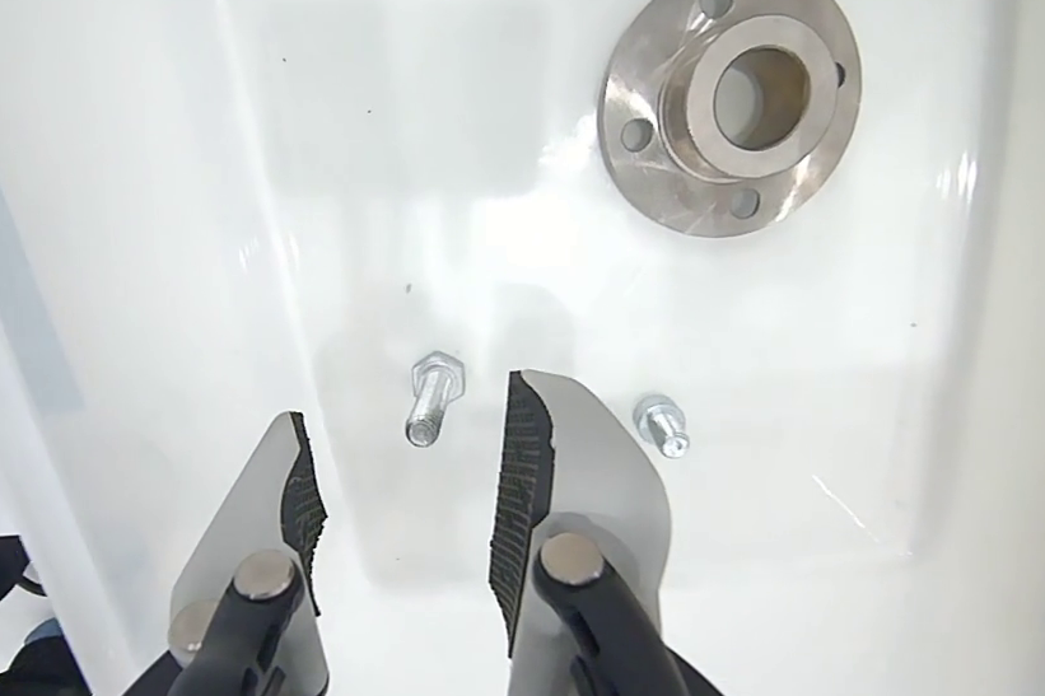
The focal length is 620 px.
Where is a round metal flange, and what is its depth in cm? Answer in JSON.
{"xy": [760, 27], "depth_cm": 11.1}
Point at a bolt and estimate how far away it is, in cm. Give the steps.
Location: (438, 377)
Opposite edges: (430, 444), (441, 352)
Apparent span = sqrt((441 - 430)^2 + (444 - 352)^2) = 93 px
Actual span ≈ 2.5 cm
Depth = focal length * actual span / apparent span = 620 * 2.5 / 93 = 16.7 cm
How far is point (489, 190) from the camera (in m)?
0.150
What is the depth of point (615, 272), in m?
0.154
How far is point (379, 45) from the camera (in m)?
0.140
